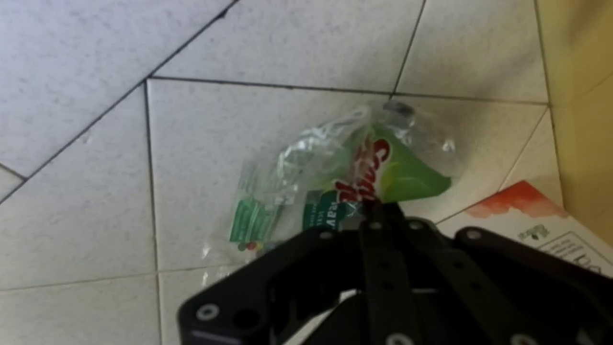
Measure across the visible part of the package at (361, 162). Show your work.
Real size ≈ 12.2 cm
Edge pixels: (233, 207), (450, 132)
Size in the image = sqrt((450 - 233)^2 + (207 - 132)^2) = 230 px
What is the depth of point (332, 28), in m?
0.14
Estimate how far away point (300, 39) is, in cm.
14.0
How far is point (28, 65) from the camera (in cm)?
11.7
